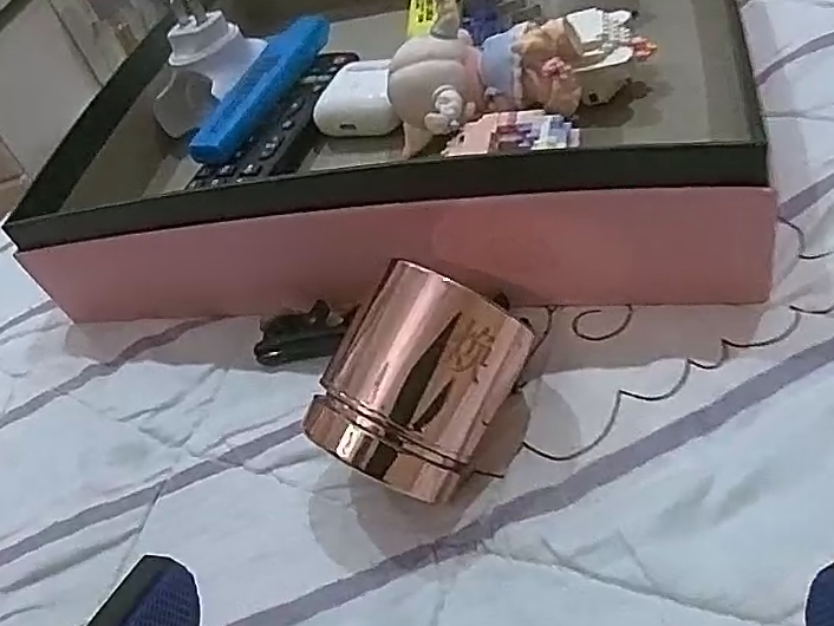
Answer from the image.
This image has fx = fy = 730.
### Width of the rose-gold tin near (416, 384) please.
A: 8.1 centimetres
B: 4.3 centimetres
B

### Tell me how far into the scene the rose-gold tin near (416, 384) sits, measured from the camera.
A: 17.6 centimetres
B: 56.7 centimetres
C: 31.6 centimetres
A

